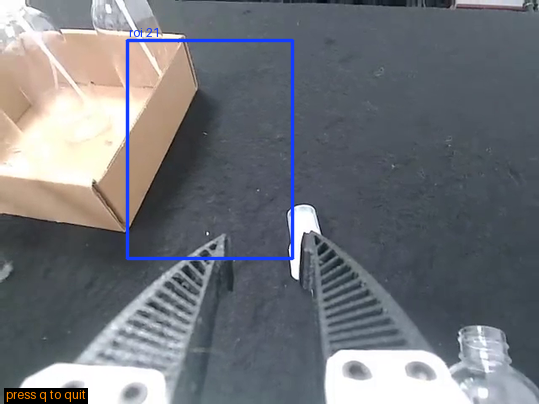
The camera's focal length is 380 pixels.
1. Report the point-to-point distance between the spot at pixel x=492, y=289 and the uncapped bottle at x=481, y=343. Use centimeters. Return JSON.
{"estimate_cm": 5.2}
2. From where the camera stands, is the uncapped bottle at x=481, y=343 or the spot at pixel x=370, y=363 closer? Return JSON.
{"estimate": "spot at pixel x=370, y=363"}
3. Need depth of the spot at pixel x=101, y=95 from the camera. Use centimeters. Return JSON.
{"estimate_cm": 33.9}
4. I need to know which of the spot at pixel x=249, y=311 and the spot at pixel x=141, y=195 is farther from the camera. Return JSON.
{"estimate": "spot at pixel x=141, y=195"}
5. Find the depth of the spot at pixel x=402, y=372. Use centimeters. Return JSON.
{"estimate_cm": 7.7}
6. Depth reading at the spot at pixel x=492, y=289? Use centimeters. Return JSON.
{"estimate_cm": 20.5}
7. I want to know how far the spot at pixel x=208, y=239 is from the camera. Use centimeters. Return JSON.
{"estimate_cm": 24.1}
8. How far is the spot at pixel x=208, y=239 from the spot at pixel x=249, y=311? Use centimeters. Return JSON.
{"estimate_cm": 5.4}
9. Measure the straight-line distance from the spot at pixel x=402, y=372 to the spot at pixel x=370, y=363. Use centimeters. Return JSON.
{"estimate_cm": 0.6}
